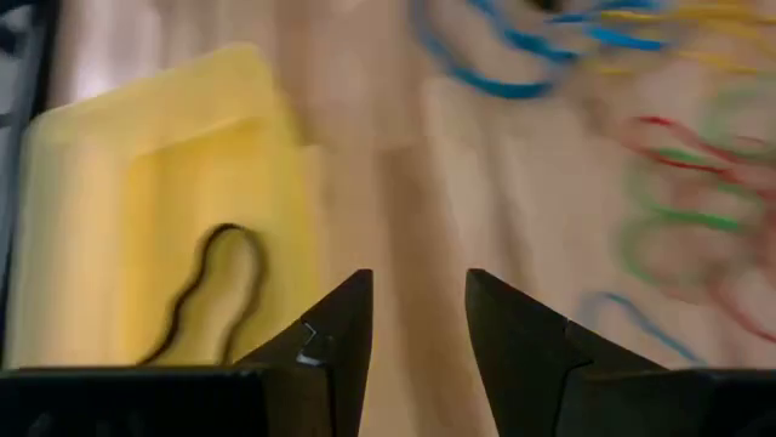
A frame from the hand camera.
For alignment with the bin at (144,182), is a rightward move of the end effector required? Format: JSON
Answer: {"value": false}
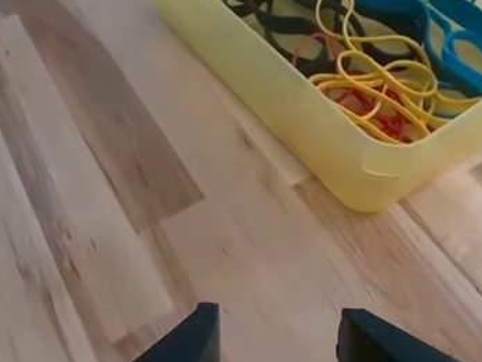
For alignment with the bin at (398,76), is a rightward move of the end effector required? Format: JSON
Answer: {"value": true}
